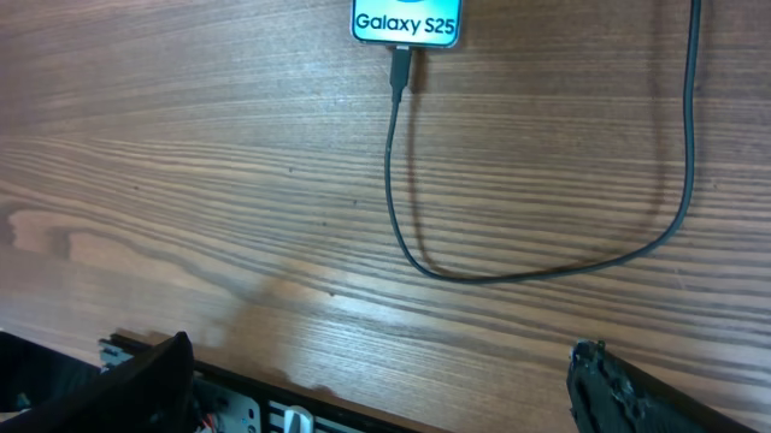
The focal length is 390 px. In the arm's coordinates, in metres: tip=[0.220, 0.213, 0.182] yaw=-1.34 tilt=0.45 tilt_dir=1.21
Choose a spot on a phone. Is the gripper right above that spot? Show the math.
Phone: pixel (416, 23)
Where the gripper would land: (488, 219)
Gap right in the picture ≈ -0.049 m
Gap up in the picture ≈ 0.129 m
Picture right, in the arm's axes = (cos(yaw), sin(yaw)) = (cos(-1.34), sin(-1.34)) = (0.229, -0.973)
Picture up, in the arm's axes = (-sin(yaw), cos(yaw)) = (0.973, 0.229)
Move = gap right × picture right + gap up × picture up = -0.049 × (0.229, -0.973) + 0.129 × (0.973, 0.229) = (0.114, 0.077) m
New position = tip + move = (0.220, 0.213) + (0.114, 0.077) = (0.334, 0.290) m
Length of the move = √(0.114² + 0.077²) = 0.138 m
Lined up (within 0.02 m)? 0.138 ≥ 0.02, so no
